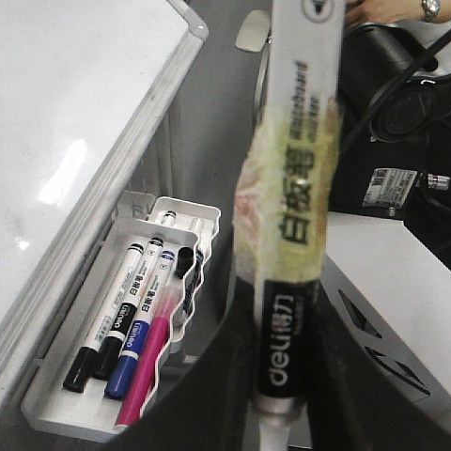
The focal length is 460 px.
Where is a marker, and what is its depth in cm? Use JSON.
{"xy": [81, 368], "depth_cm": 37.5}
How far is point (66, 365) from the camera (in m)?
0.380
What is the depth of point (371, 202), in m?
0.448
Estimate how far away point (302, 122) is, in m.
0.099
